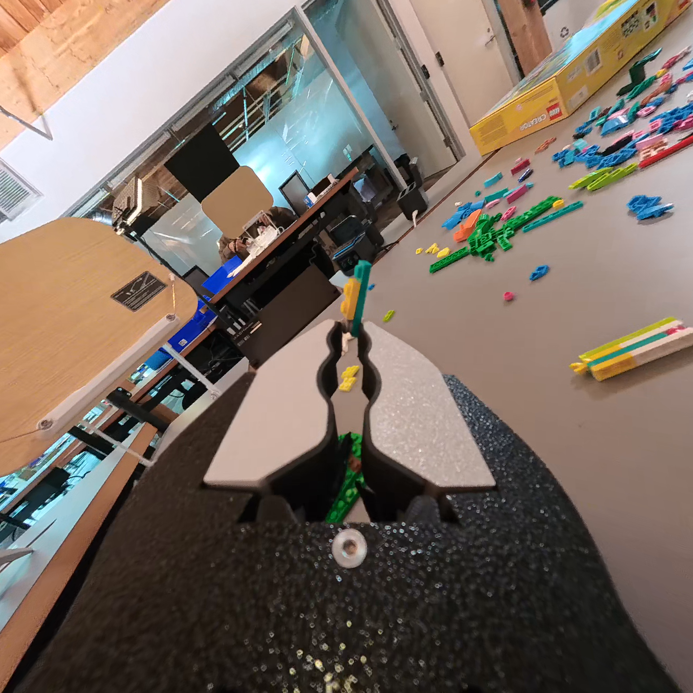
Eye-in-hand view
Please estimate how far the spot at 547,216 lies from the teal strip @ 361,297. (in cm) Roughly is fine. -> around 26 cm
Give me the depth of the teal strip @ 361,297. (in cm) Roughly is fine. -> around 12 cm
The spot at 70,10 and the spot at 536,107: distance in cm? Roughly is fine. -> around 434 cm
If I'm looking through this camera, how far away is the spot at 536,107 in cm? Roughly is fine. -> around 46 cm
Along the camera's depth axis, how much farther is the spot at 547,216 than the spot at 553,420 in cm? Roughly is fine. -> around 13 cm
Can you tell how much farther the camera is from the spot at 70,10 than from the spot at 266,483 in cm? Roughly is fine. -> around 252 cm
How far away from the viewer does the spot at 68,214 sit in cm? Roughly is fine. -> around 308 cm
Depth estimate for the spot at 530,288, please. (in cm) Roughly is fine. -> around 23 cm
